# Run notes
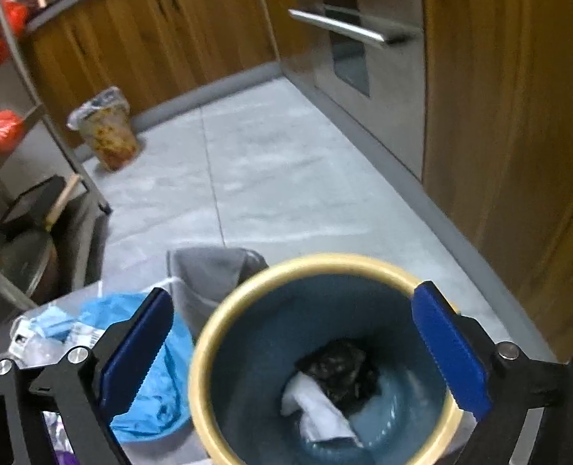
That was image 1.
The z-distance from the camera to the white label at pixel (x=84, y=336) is 29.8 centimeters.
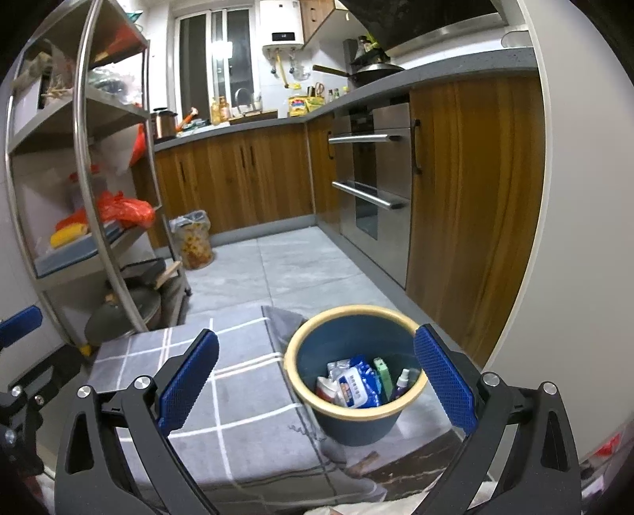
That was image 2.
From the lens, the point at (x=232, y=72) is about 163.8 centimeters away.
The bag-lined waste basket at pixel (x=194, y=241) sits 127.2 centimeters from the camera.
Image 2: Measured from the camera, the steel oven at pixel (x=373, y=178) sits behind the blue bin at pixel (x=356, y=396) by 37.4 centimeters.
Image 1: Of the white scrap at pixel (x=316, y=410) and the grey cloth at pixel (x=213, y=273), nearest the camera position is the white scrap.
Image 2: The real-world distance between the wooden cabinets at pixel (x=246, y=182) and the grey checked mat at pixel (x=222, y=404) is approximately 141.1 centimeters.
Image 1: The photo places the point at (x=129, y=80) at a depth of 115.7 centimeters.
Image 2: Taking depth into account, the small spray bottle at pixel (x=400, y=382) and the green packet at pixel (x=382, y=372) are 4.6 centimeters apart.
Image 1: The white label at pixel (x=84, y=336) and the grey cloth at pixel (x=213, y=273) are 22.3 centimeters apart.
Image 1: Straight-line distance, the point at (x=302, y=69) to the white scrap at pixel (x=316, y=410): 108.1 centimeters.
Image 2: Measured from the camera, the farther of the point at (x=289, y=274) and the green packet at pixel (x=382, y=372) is the point at (x=289, y=274).
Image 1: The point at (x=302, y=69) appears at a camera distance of 103.5 centimeters.
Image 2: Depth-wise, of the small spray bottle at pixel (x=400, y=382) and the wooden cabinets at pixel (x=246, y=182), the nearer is the small spray bottle.
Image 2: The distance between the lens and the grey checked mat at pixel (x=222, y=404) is 34.8 centimeters.
